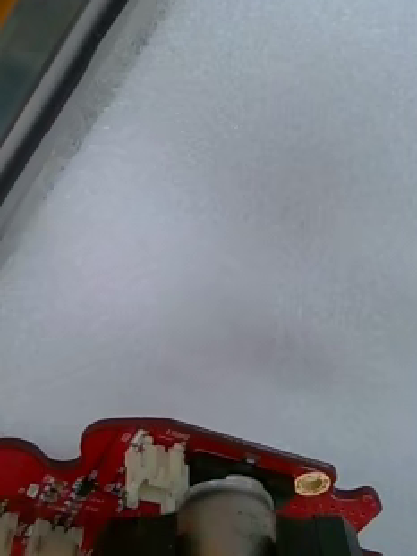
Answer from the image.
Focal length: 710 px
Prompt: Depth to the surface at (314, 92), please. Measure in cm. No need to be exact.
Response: 15 centimetres

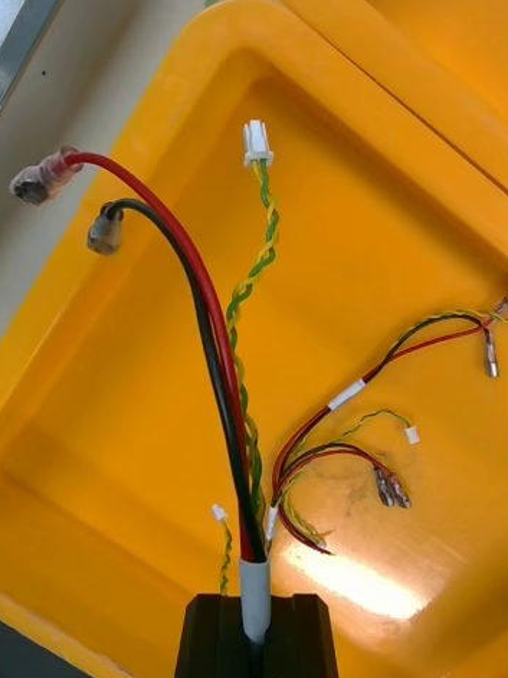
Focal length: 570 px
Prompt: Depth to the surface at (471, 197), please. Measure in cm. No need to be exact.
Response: 18 centimetres

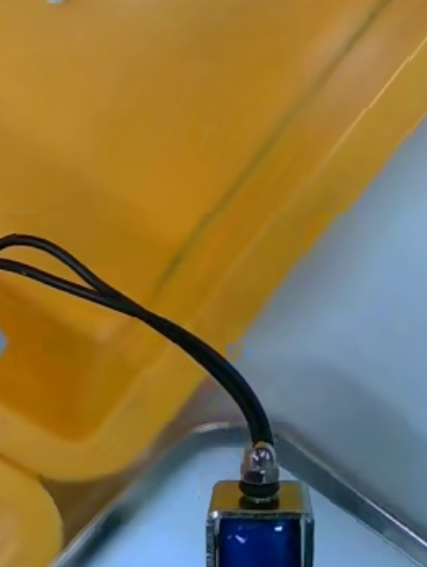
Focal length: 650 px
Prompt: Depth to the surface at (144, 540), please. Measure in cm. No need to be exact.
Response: 30 centimetres

